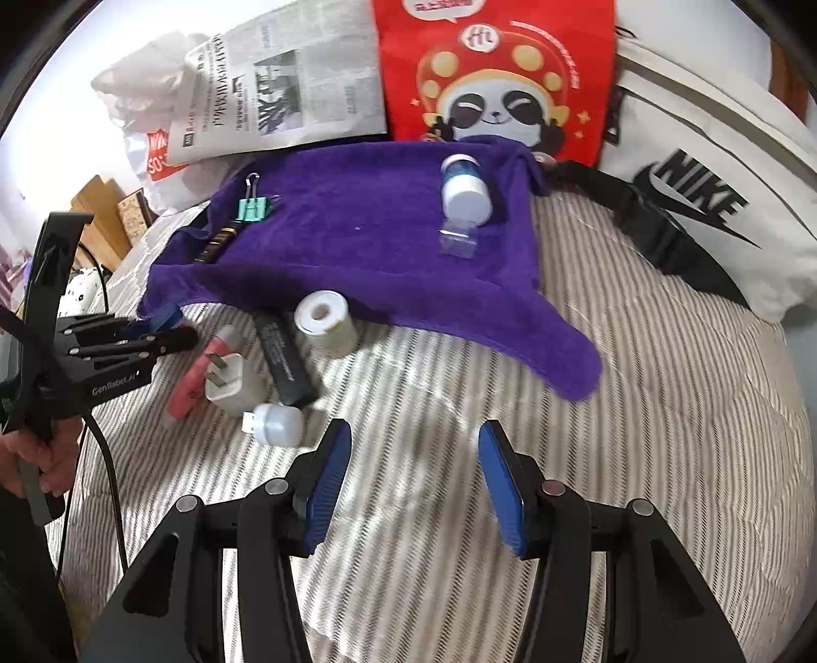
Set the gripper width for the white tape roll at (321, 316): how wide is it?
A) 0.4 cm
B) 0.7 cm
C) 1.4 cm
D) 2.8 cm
D

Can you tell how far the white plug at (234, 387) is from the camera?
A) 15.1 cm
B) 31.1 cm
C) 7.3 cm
A

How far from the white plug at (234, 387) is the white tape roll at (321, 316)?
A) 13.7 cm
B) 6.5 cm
B

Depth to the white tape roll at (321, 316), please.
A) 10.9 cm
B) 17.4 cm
B

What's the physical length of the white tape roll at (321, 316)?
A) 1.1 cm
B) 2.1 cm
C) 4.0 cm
C

